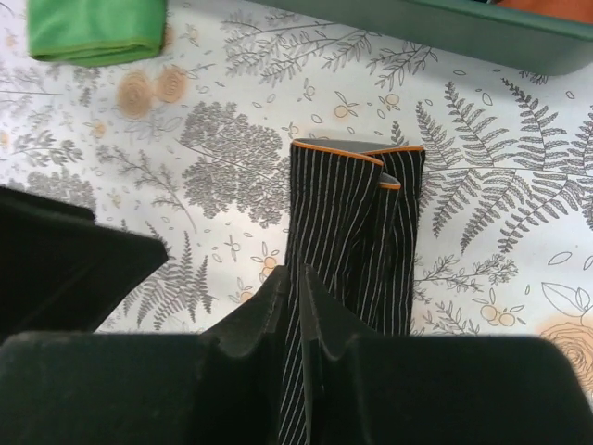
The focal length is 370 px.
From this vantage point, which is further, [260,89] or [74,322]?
[260,89]

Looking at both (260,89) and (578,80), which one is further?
(260,89)

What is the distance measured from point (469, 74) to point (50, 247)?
0.23m

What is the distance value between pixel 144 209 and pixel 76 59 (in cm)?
14.8

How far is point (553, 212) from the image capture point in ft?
0.66

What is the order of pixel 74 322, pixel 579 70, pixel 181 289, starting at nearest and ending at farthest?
pixel 74 322
pixel 579 70
pixel 181 289

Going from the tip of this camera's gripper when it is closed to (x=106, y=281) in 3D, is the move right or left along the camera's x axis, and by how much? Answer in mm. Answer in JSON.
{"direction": "left", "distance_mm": 81}

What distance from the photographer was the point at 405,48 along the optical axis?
222 millimetres

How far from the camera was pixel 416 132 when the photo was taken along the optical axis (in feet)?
0.74

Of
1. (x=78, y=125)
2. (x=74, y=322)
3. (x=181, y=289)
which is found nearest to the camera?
(x=74, y=322)

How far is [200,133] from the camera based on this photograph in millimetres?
288

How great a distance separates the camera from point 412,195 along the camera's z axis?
213 millimetres

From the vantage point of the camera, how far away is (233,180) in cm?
28.1

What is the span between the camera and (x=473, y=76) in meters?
0.21

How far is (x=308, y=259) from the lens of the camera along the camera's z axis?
226 millimetres

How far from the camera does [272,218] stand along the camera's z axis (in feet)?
0.89

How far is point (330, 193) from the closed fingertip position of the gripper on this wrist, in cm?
7.8

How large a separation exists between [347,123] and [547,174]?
120mm

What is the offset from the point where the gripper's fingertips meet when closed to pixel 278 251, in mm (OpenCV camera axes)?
(-12, 0, 123)

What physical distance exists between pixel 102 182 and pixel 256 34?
0.20m

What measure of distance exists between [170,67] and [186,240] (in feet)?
0.46

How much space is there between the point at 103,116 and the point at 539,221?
1.151 feet

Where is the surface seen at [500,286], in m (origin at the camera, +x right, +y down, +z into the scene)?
(0.122, 0.036, 0.216)

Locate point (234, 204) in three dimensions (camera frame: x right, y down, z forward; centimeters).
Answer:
(-4.8, -1.7, 28.3)

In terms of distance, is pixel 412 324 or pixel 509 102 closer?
pixel 509 102

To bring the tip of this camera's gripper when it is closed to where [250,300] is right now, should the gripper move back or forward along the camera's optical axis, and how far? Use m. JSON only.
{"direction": "back", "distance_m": 0.043}

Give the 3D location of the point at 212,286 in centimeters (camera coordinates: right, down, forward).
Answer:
(-6.9, 4.9, 30.0)
